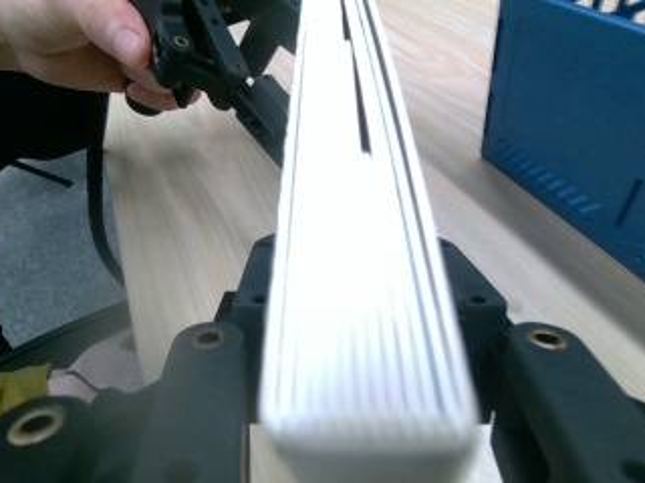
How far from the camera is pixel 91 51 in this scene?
0.742 feet

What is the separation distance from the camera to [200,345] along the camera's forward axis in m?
0.07

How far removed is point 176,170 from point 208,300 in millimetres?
118

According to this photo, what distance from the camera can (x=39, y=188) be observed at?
162.9cm

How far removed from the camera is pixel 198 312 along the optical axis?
0.660 feet

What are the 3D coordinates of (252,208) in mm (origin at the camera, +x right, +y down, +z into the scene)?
(-39, -19, 246)

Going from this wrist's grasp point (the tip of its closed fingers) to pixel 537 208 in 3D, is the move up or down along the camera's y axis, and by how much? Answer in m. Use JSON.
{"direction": "up", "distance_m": 0.025}

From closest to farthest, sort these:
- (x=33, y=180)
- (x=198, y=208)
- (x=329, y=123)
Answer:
(x=329, y=123) → (x=198, y=208) → (x=33, y=180)

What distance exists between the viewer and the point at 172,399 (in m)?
0.06

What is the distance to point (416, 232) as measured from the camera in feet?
0.27

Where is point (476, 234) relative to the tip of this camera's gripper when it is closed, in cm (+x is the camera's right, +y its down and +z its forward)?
(6.7, -1.2, 9.6)

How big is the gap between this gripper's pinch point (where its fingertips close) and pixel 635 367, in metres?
0.12

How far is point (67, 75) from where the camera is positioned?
0.748 feet

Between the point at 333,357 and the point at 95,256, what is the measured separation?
142.6 centimetres

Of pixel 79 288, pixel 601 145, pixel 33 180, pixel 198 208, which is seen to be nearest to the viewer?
pixel 601 145

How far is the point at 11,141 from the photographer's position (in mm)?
1274

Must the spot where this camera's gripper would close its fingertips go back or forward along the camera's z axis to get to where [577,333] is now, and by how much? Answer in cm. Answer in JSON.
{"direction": "forward", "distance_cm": 5.5}

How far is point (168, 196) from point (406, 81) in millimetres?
185

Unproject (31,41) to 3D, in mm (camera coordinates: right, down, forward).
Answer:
(-140, -96, 205)

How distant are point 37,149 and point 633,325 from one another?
155.7 cm

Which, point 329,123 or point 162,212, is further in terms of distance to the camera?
point 162,212

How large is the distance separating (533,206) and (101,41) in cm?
20.7

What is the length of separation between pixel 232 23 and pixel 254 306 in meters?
0.19

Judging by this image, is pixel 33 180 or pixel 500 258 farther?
pixel 33 180

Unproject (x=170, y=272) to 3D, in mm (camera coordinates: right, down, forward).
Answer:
(-78, 16, 222)

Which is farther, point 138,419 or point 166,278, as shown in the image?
point 166,278

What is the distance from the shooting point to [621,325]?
0.17 m
